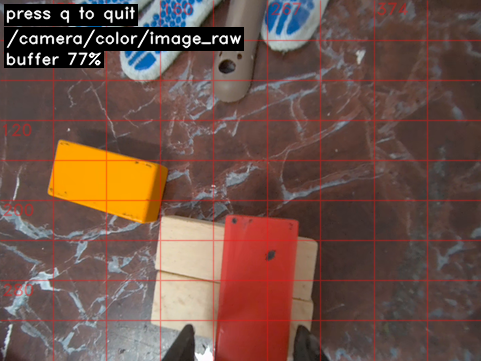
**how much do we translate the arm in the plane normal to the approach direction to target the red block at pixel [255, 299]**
0.3in to the right and 0.6in up

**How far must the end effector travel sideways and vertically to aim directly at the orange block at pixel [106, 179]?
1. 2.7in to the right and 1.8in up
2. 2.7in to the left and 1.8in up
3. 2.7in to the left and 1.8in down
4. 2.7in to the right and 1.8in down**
2. 2.7in to the left and 1.8in up

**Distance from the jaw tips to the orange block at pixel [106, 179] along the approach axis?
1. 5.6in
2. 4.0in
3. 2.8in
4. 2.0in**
4. 2.0in

